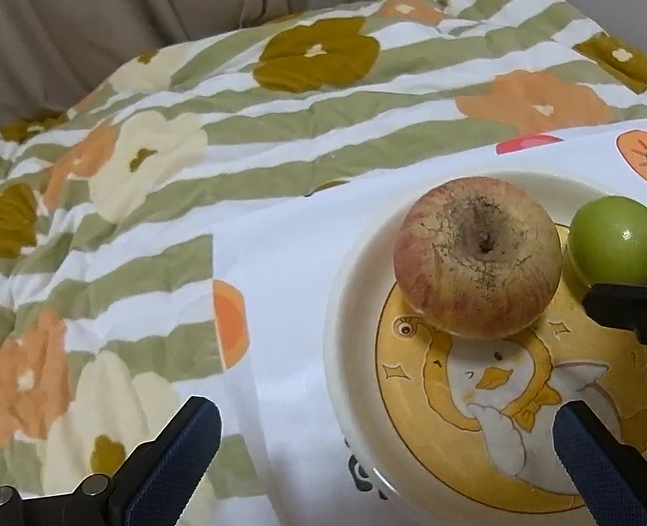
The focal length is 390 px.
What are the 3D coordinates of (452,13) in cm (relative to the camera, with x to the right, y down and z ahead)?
(31.2, -67.7, 86.2)

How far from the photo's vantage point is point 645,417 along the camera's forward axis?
127 millimetres

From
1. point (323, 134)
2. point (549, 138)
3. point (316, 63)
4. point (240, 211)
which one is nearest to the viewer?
point (549, 138)

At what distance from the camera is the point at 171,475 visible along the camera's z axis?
79mm

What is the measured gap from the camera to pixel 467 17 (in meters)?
0.832

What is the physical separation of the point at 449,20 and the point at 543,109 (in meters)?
0.439

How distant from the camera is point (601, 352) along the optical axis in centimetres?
15.3

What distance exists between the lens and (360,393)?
0.508 feet

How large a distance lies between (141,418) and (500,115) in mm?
655

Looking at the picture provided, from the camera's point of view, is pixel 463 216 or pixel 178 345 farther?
pixel 178 345

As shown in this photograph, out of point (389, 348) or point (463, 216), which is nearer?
point (463, 216)

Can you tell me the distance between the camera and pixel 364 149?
0.567m

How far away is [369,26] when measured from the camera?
695 millimetres

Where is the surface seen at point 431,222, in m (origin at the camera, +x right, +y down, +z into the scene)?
(0.040, -0.016, 0.144)

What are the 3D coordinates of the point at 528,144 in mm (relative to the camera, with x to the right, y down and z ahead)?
(159, -98, 273)

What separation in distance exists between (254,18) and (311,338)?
1.015m

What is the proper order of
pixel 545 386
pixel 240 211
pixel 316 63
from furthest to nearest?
1. pixel 316 63
2. pixel 240 211
3. pixel 545 386

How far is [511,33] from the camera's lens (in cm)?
63.9

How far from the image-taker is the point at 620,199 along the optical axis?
14.9 cm

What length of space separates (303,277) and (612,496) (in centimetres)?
18.7

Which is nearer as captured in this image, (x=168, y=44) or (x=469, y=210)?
(x=469, y=210)

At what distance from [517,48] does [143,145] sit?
742mm

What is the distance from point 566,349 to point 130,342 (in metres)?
0.481
